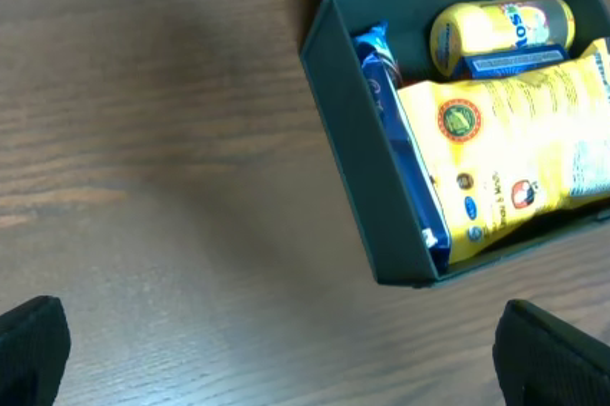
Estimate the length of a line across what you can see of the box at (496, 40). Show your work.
Real size ≈ 21.0 cm
Edges: (316, 101), (603, 4)
Size in pixels = sqrt((603 - 316)^2 + (101 - 4)^2) = 303 px
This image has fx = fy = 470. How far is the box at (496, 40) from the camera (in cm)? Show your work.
Distance = focal length * real size / size in pixels = 470 * 21.0 / 303 = 32.6 cm
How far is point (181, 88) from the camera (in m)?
0.340
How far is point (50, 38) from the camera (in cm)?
33.3
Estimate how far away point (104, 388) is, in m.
0.284
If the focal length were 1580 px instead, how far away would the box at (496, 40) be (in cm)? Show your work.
Distance = focal length * real size / size in pixels = 1580 * 21.0 / 303 = 109.5 cm
